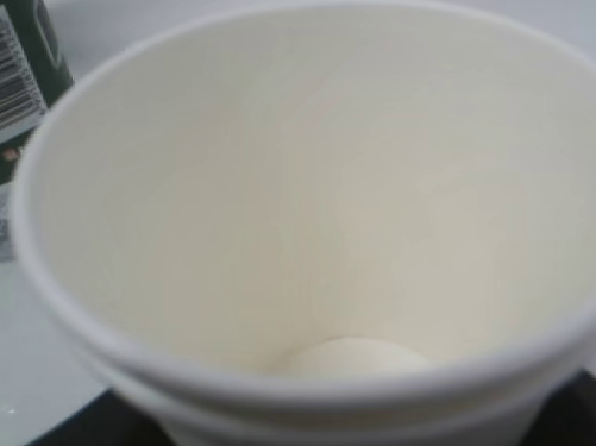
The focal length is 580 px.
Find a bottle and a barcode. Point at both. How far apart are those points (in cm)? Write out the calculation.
Bottle: at (22, 75), depth ≈ 15.7 cm
Barcode: at (8, 100), depth ≈ 15.6 cm
Difference across the image ≈ 0.7 cm
Depth difference = 15.7 - 15.6 = 0.1 cm
Total distance = √(difference across the image² + depth difference²) = √(0.7² + 0.1²) = 0.7 cm
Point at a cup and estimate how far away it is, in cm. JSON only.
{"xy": [418, 94], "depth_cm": 10.2}
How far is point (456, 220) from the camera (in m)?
0.113
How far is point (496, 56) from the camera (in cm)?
9.1
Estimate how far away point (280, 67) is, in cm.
10.1
